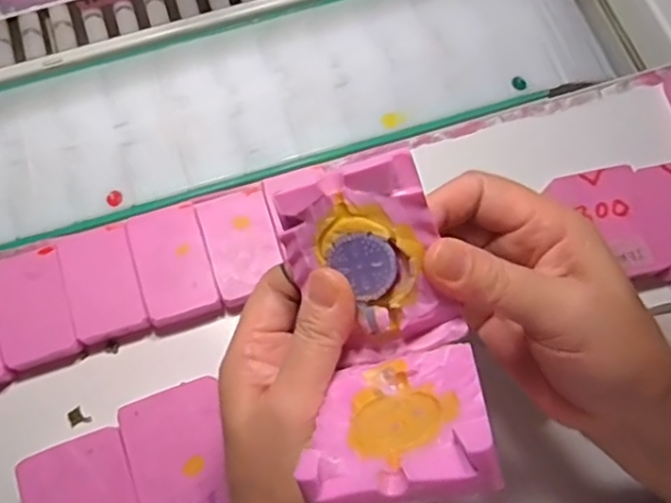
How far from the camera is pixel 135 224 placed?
376 mm

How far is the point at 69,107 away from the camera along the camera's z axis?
1.339 ft

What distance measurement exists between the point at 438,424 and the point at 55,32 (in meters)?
0.408

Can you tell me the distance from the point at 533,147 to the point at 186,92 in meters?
0.244

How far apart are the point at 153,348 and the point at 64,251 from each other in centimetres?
8.2

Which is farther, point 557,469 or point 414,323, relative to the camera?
point 557,469

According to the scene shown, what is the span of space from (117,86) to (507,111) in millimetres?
271

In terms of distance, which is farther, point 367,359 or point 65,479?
point 65,479

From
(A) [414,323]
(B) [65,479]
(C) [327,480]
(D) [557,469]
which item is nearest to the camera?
(C) [327,480]

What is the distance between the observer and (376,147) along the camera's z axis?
1.379 ft

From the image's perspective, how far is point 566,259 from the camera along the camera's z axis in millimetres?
247

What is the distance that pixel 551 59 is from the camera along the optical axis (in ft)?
1.458

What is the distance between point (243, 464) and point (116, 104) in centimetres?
28.2

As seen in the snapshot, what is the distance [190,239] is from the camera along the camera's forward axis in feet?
1.227

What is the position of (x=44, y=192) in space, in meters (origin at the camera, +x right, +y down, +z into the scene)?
(-0.192, -0.039, 0.391)

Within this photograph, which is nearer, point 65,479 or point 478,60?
point 65,479

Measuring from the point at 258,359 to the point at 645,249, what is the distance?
0.867 ft

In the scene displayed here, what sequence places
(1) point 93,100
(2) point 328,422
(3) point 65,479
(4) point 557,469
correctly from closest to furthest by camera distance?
1. (2) point 328,422
2. (3) point 65,479
3. (4) point 557,469
4. (1) point 93,100

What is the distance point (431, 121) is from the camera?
42.7 cm

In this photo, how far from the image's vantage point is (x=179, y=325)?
1.227ft

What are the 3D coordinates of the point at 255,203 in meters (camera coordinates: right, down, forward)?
(-0.051, -0.030, 0.384)

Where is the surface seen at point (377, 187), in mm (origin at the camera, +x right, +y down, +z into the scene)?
(15, -24, 229)

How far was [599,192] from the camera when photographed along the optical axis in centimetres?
39.8
